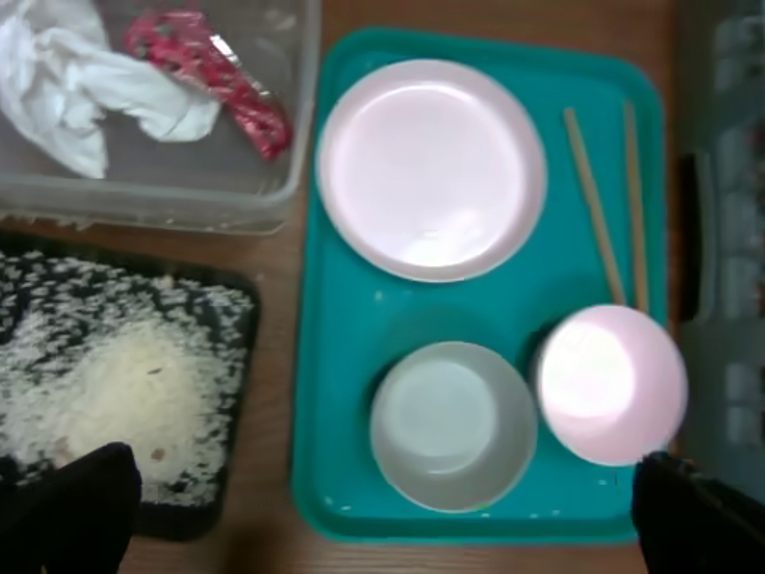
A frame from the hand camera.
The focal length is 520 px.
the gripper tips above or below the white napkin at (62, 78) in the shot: Below.
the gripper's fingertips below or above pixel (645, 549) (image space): Above.
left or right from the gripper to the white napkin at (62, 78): Left.
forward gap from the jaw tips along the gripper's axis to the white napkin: 31.5 cm.
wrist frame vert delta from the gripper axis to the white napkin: 4.6 cm up.
